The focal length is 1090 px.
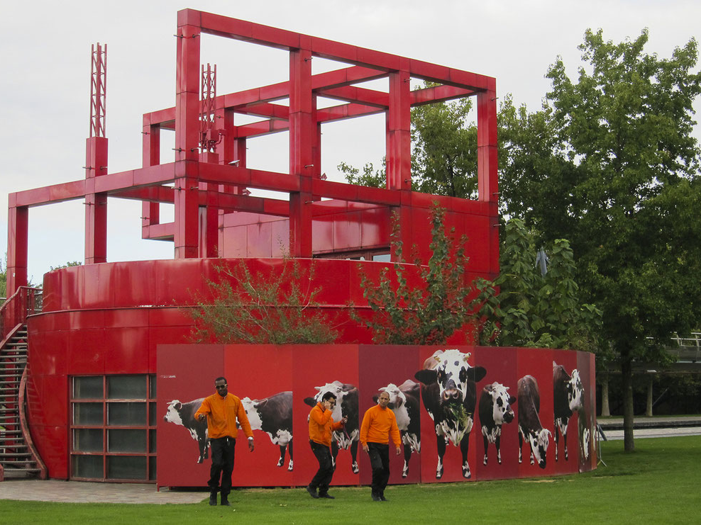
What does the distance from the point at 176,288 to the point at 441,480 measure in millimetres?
6615

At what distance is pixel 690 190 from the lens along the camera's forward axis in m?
31.2

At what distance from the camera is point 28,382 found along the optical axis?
24255 millimetres

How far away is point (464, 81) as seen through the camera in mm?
30447

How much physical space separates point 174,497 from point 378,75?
47.9 feet

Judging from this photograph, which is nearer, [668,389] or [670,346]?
[670,346]

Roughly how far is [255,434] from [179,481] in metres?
1.59

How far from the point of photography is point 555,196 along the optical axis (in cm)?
3377

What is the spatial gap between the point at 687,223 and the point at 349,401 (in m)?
15.5

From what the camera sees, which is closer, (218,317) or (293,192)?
(218,317)

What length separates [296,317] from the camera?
21.1 metres

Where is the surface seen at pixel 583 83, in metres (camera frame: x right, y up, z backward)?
(7.18, 5.53, -33.57)

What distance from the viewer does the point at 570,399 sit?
23560 millimetres

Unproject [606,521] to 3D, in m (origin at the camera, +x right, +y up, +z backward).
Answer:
(3.27, -3.30, -13.89)

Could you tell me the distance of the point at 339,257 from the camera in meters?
30.8

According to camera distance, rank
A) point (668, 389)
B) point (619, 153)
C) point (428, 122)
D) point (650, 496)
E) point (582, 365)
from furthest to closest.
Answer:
point (668, 389)
point (428, 122)
point (619, 153)
point (582, 365)
point (650, 496)

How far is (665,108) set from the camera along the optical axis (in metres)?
32.8

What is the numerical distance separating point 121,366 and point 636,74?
18496 millimetres

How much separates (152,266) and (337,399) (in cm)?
536

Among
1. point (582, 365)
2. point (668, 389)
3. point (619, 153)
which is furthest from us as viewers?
point (668, 389)

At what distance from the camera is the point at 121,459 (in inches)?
861

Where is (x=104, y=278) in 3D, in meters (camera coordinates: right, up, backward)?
(-5.11, -0.32, -22.76)

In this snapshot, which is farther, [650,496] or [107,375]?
[107,375]
